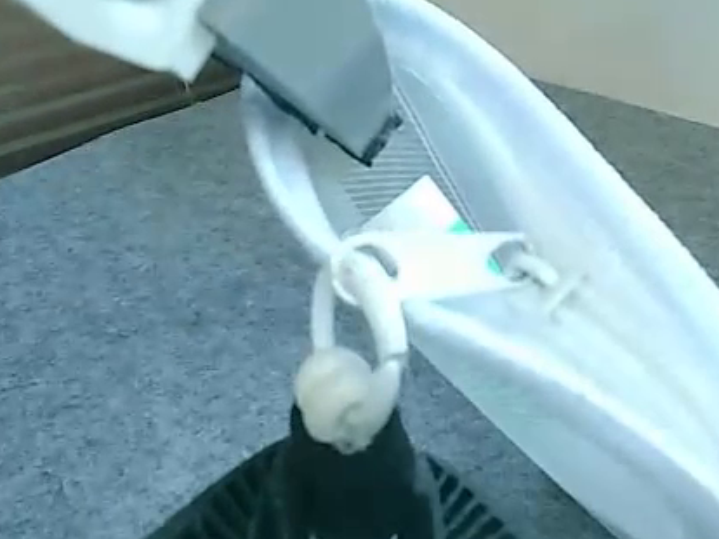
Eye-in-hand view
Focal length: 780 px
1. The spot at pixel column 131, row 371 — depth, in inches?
15.0 inches
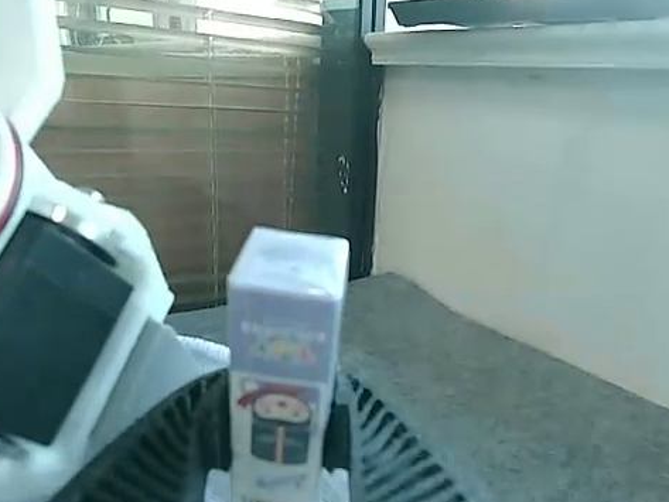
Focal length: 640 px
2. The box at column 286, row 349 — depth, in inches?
4.1 inches
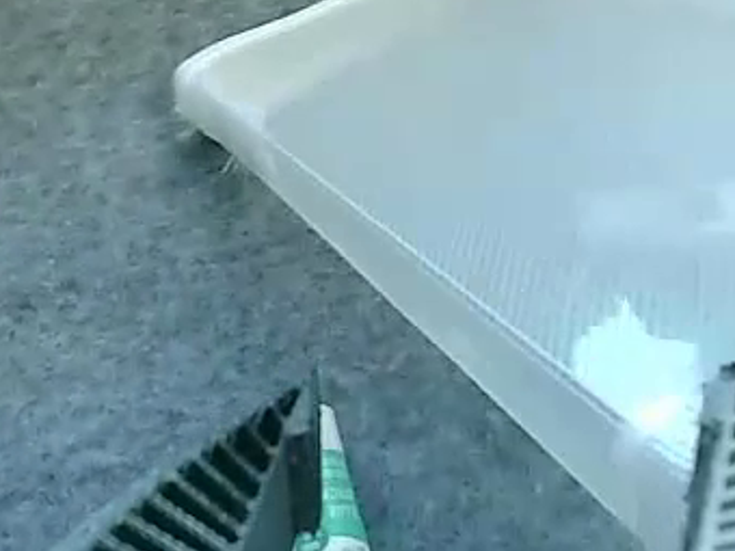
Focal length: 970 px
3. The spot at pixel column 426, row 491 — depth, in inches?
9.1 inches
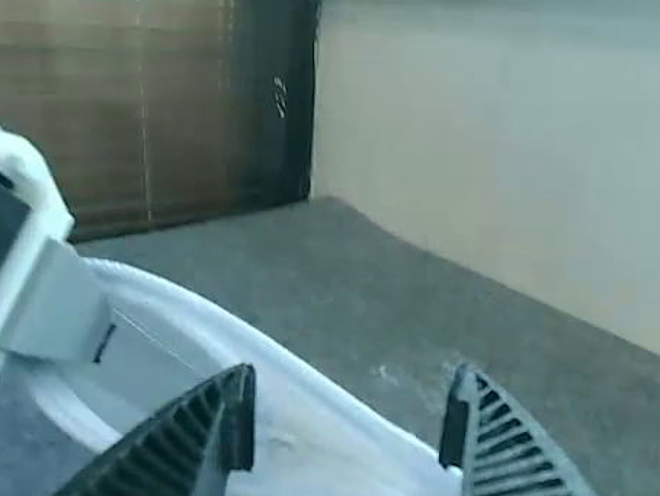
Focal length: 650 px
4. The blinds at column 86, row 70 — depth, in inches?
22.6 inches
